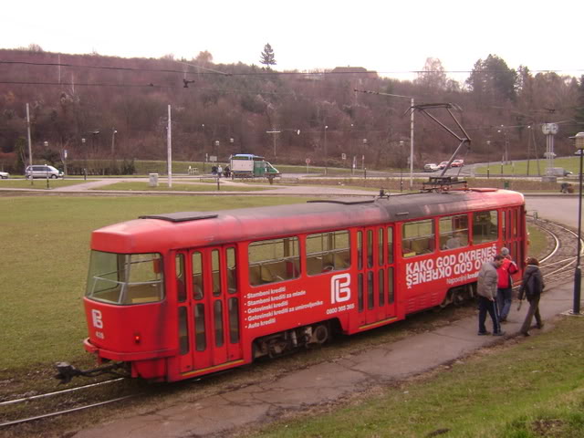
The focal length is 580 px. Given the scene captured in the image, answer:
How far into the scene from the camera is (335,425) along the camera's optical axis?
740cm

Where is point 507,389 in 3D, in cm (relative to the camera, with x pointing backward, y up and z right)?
(-841, -246, 312)

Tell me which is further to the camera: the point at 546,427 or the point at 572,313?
the point at 572,313

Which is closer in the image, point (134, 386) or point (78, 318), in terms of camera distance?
point (134, 386)

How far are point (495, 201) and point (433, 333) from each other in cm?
492

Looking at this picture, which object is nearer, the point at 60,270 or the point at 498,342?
the point at 498,342

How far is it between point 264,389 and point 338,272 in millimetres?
3022

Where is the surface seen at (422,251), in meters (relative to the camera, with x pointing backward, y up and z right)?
(-13.45, -0.75, 3.01)

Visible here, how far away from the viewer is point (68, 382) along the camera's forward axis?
9.37 meters

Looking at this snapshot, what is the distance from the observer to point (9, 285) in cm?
1697

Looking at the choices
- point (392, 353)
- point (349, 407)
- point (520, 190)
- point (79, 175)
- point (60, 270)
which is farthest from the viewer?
point (79, 175)

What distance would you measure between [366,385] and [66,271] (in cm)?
1278

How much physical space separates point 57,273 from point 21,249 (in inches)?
201

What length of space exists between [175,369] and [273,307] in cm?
208

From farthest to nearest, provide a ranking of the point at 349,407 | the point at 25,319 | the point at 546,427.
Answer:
the point at 25,319, the point at 349,407, the point at 546,427

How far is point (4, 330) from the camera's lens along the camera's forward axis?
12633 mm

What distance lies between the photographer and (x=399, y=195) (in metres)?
14.3

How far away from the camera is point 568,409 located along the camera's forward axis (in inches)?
245

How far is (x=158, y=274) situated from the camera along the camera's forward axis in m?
8.92

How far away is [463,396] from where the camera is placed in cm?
828

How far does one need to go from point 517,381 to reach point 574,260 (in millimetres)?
14614

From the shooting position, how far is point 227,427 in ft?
26.1

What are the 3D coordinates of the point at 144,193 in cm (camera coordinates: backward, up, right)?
(-4644, 201, -1178)
